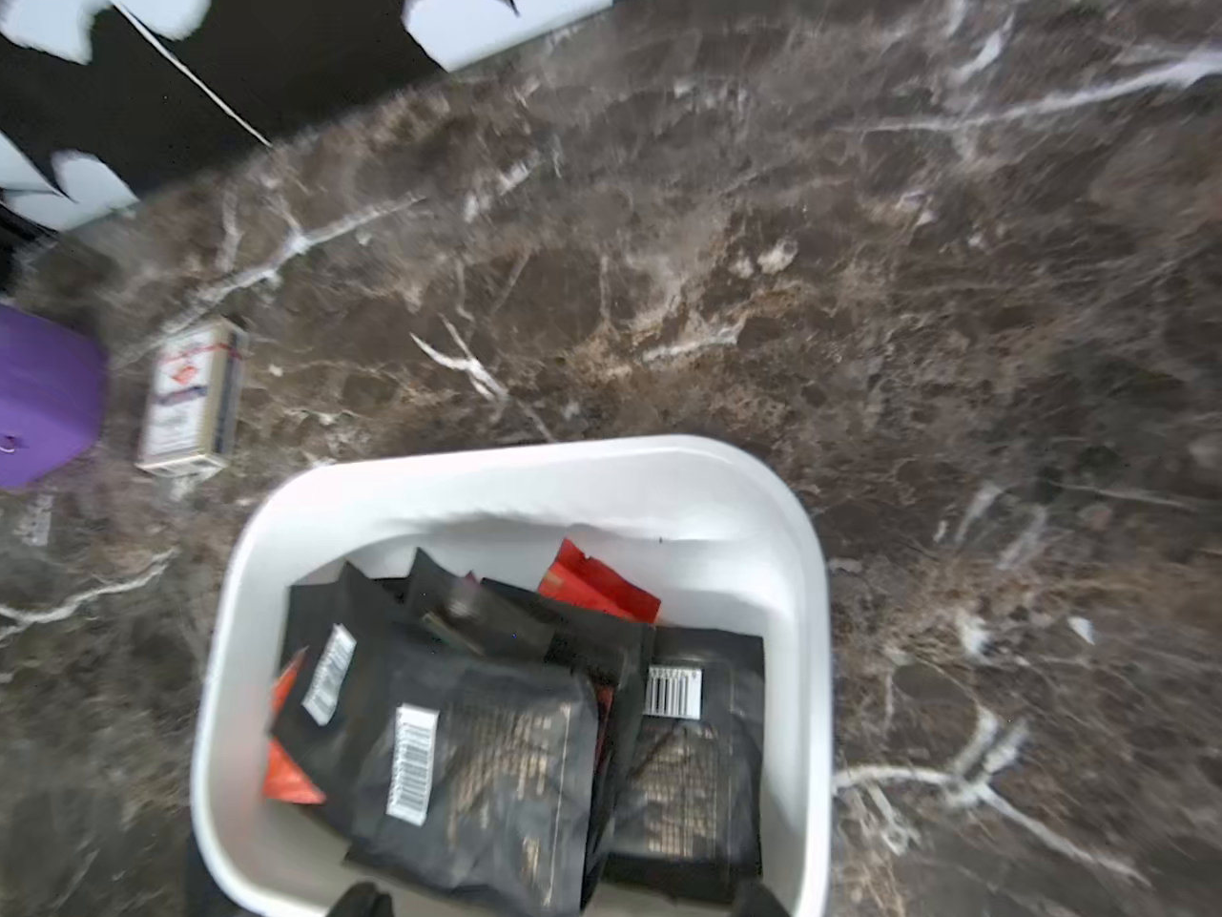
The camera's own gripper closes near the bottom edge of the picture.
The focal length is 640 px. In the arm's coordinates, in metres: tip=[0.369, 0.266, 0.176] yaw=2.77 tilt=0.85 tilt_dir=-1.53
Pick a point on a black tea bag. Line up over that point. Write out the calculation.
Black tea bag: pixel (686, 816)
Where the gripper would land: (725, 812)
Error right in the picture ≈ -0.014 m
Error up in the picture ≈ -0.001 m
Picture right, in the arm's axes = (cos(yaw), sin(yaw)) = (cos(2.77), sin(2.77)) = (-0.932, 0.363)
Picture up, in the arm's axes = (-sin(yaw), cos(yaw)) = (-0.363, -0.932)
Move = error right · picture right + error up · picture up = -0.014 · (-0.932, 0.363) + (-0.001) · (-0.363, -0.932) = (0.013, -0.004) m
New position = tip + move = (0.369, 0.266) + (0.013, -0.004) = (0.382, 0.262) m
Distance to move = √(0.013² + (-0.004)²) = 0.014 m
Lined up already (within 0.02 m)? 0.014 < 0.02, so yes
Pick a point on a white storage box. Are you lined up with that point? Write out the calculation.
White storage box: pixel (680, 510)
Where the gripper would land: (725, 812)
Error right in the picture ≈ -0.009 m
Error up in the picture ≈ 0.103 m
Picture right, in the arm's axes = (cos(yaw), sin(yaw)) = (cos(2.77), sin(2.77)) = (-0.932, 0.363)
Picture up, in the arm's axes = (-sin(yaw), cos(yaw)) = (-0.363, -0.932)
Move = error right · picture right + error up · picture up = -0.009 · (-0.932, 0.363) + 0.103 · (-0.363, -0.932) = (-0.029, -0.099) m
New position = tip + move = (0.369, 0.266) + (-0.029, -0.099) = (0.340, 0.167) m
Distance to move = √((-0.029)² + (-0.099)²) = 0.103 m
Lined up (within 0.02 m)? 0.103 ≥ 0.02, so no
